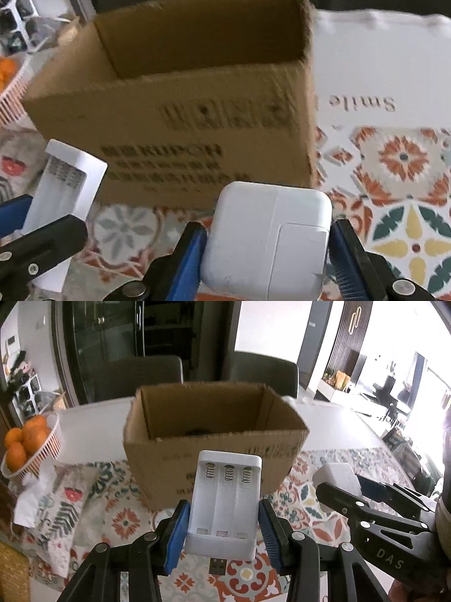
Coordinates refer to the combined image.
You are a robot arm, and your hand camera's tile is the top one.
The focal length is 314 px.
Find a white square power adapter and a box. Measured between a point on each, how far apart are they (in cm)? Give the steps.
White square power adapter: pixel (270, 245), depth ≈ 10.6 cm
Box: pixel (186, 123), depth ≈ 19.5 cm
Offset across the image ≈ 7.2 cm
Depth offset = 19.5 - 10.6 = 8.9 cm
Total distance = √(offset across the image² + depth offset²) = √(7.2² + 8.9²) = 11.4 cm
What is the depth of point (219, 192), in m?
0.255
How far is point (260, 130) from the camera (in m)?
0.195
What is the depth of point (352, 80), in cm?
39.0
